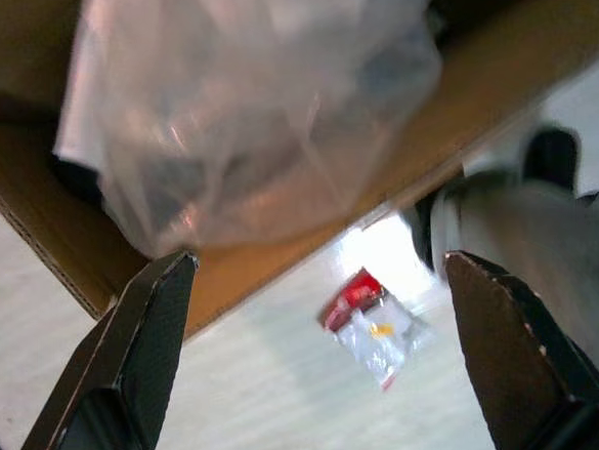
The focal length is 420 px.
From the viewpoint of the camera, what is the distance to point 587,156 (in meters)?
0.58

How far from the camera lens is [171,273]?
9.0 cm

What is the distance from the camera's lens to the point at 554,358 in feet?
0.23

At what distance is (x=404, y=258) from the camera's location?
646 millimetres

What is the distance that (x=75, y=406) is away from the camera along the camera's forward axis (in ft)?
0.20

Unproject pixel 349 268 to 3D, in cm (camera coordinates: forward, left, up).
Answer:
(64.3, -7.7, -6.6)

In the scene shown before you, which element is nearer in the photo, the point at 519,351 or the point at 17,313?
the point at 519,351

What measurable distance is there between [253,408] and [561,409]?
2.358ft

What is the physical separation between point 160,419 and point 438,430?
768 millimetres

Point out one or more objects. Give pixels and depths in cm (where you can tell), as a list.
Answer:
- red wrapper [369,318]: 66.4 cm
- plastic bag [253,101]

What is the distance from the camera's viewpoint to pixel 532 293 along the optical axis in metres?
0.08

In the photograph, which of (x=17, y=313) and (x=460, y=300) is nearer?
(x=460, y=300)

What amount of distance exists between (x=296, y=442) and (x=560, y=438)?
2.458ft

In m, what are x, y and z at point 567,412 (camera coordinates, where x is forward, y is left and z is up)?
(0.066, -0.042, -0.029)

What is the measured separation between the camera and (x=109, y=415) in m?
0.07

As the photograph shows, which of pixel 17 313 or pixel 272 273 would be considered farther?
pixel 17 313

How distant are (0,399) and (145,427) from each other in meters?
0.80

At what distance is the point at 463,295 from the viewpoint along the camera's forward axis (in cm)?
10.4
